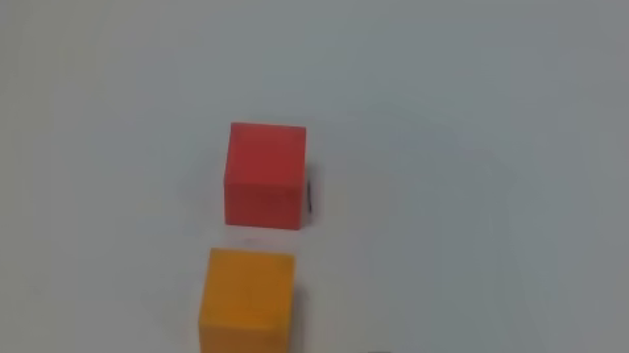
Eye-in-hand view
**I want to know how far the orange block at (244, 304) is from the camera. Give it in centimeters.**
around 36.1 centimeters

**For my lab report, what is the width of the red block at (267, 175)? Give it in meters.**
around 0.041 meters

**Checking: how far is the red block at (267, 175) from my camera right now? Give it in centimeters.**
around 40.4 centimeters

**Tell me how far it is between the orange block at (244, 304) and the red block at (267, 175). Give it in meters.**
around 0.073 meters

